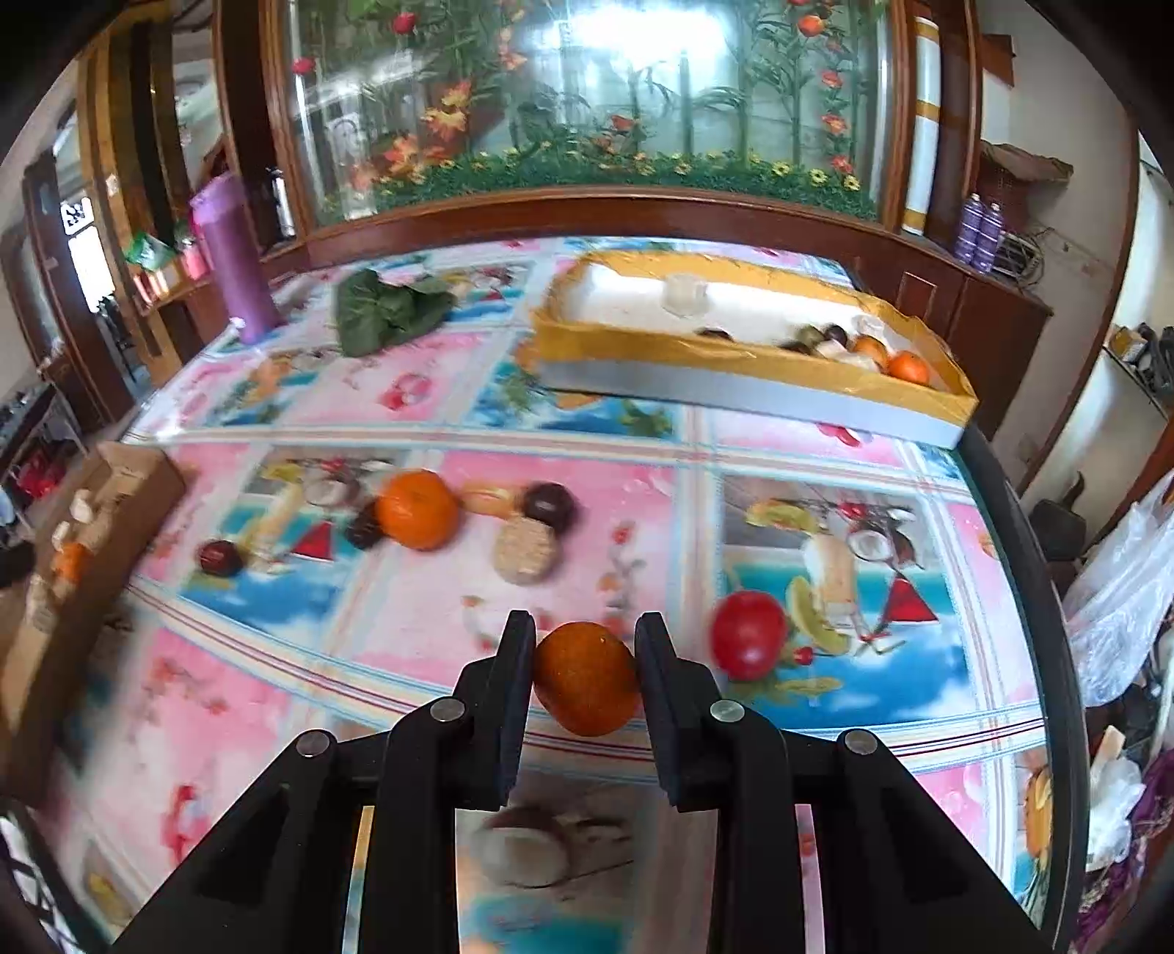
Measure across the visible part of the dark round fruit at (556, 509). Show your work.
Actual size ≈ 2.4 cm
Endpoints: (526, 490), (574, 520)
Size in pixels = sqrt((574 - 526)^2 + (520 - 490)^2) = 57 px
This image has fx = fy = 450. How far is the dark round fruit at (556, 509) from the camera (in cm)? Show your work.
Depth = focal length * actual size / size in pixels = 450 * 2.4 / 57 = 18.9 cm
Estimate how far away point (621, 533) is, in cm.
20.0
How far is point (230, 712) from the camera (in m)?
0.140
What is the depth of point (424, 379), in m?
0.299
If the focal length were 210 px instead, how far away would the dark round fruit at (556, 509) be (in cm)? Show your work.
Depth = focal length * actual size / size in pixels = 210 * 2.4 / 57 = 8.8 cm
